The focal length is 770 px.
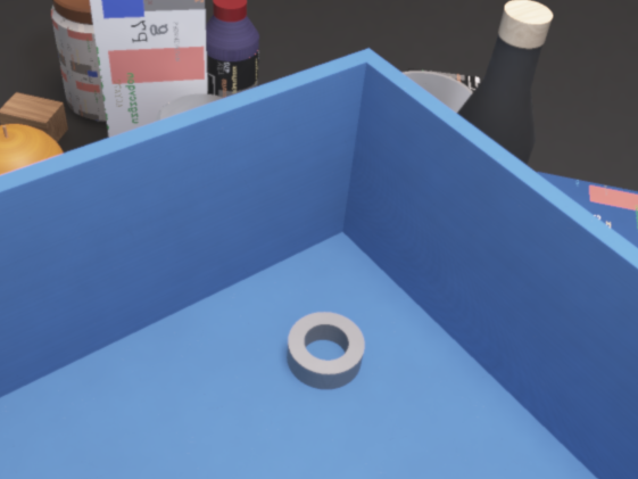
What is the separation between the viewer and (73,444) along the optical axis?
1.639 feet

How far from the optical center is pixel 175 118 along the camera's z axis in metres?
0.474

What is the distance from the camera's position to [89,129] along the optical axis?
729mm

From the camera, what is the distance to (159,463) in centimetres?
49.5

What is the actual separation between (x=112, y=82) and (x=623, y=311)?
1.246 ft

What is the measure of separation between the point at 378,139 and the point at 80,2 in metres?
0.296

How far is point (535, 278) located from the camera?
48.3 cm

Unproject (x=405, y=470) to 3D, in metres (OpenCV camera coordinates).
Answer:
(0.056, 0.150, 0.504)

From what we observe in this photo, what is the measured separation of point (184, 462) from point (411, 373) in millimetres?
170

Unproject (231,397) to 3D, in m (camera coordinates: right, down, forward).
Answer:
(-0.060, 0.108, 0.533)

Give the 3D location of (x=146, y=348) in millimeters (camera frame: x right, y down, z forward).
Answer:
(-123, 78, 556)

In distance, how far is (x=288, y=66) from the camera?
831 millimetres

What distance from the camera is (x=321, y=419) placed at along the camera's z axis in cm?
52.6

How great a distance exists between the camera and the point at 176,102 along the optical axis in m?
0.566

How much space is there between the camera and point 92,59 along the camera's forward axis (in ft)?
2.243
